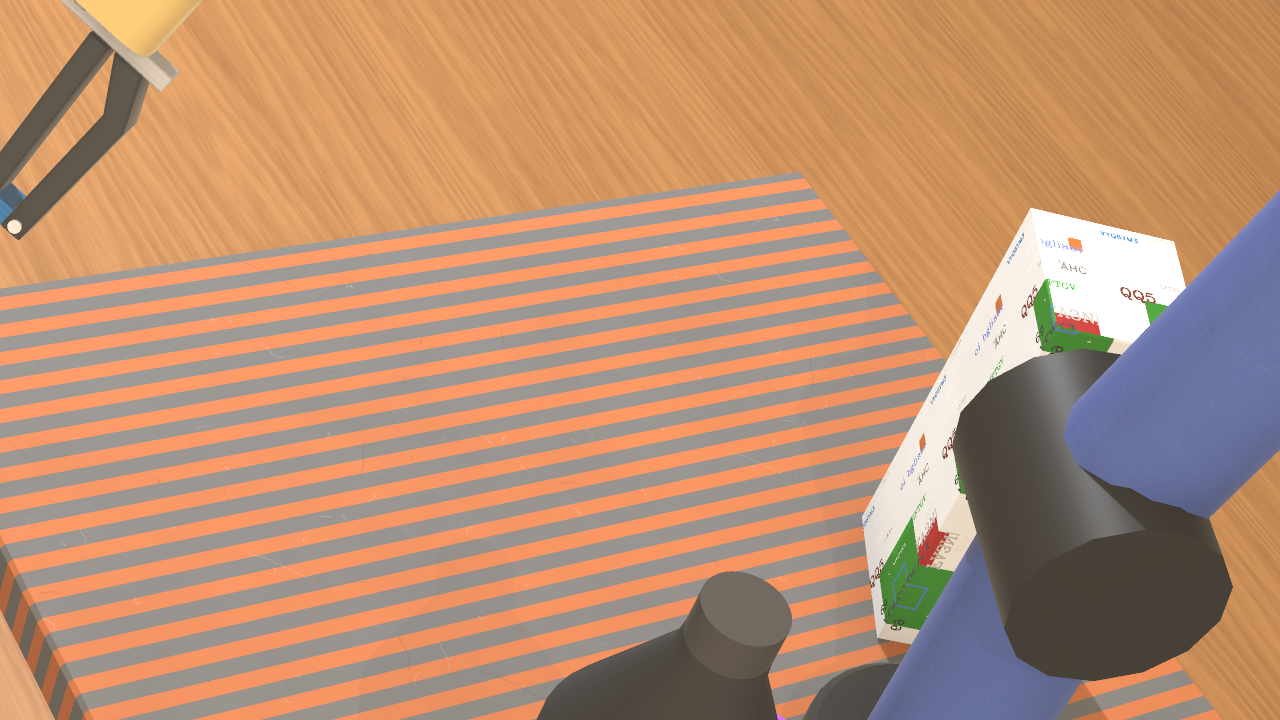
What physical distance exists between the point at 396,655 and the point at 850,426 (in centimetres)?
30.8

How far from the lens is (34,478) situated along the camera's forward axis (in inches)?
49.36

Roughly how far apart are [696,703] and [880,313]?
0.653 m

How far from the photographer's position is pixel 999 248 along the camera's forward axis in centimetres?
285.7

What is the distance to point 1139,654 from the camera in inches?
44.85

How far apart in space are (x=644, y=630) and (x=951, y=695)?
17.4cm

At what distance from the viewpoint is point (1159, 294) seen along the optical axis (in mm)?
1255

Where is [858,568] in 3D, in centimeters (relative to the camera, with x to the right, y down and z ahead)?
(10.4, 9.9, 137.9)

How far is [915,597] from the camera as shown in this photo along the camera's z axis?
1330mm

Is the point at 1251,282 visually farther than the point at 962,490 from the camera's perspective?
No

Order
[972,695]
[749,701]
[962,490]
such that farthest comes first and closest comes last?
[962,490]
[972,695]
[749,701]

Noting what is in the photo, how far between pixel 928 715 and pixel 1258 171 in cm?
201.4

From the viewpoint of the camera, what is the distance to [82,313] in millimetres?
1335

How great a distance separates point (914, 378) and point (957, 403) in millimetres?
185

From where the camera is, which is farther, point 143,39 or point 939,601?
point 939,601

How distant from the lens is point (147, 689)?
1.191 m

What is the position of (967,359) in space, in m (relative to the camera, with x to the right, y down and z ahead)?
(0.148, 0.000, 1.309)

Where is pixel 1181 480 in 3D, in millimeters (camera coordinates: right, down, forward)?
(204, 45, 1092)

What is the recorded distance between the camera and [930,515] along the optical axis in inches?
51.72

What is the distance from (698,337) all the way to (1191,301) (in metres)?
0.422

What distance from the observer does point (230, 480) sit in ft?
4.231

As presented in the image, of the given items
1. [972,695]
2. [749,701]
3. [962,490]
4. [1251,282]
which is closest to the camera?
[749,701]
